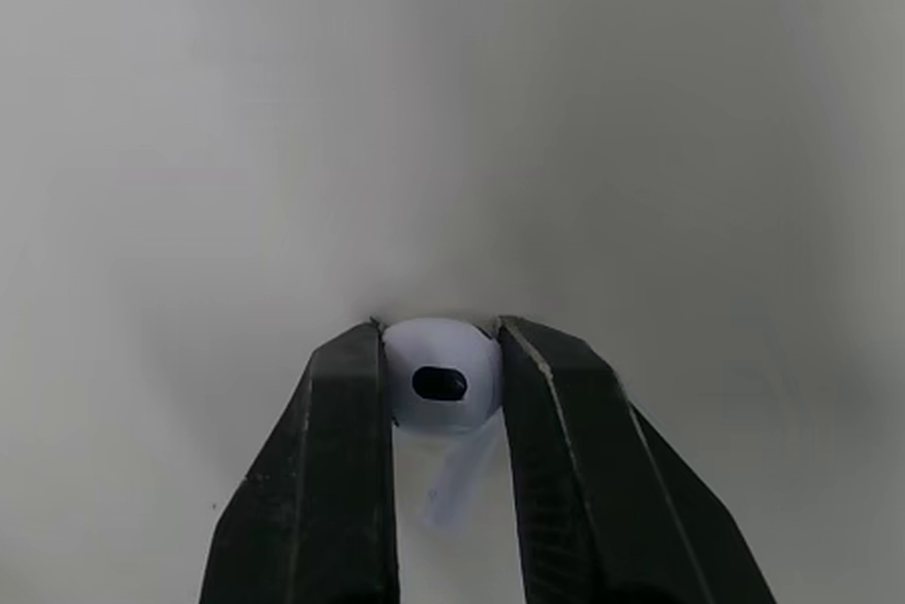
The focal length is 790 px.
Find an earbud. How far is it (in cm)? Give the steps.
Position in the image: (445, 365)
Edge pixels: (442, 319), (442, 433)
Apparent size = 433 - 319 = 114 px
Physical size: about 1.4 cm
Depth = focal length * physical size / apparent size = 790 * 1.4 / 114 = 9.7 cm
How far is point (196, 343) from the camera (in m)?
0.107
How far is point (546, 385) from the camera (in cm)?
7.8
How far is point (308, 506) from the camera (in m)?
0.067
